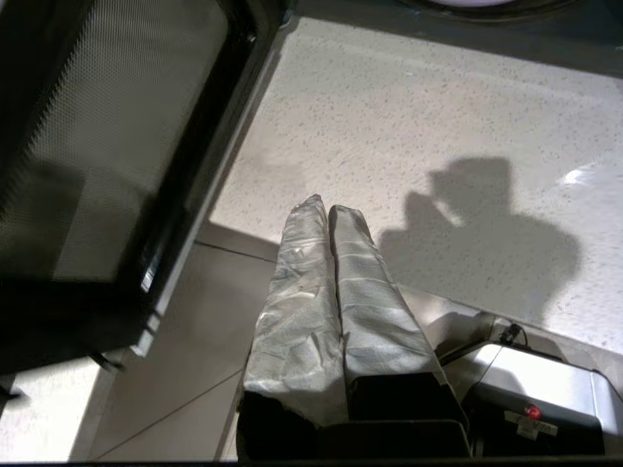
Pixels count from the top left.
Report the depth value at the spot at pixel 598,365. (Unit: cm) About 39.6cm.
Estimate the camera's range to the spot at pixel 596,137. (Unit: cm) Its depth is about 41.3cm.
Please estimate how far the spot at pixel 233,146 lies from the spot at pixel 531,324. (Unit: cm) Best guess: 34.2cm.
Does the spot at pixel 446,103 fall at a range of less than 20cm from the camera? No
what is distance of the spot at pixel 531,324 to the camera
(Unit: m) Estimated at 0.402m.
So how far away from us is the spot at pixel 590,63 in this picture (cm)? Maybe 40.1cm.
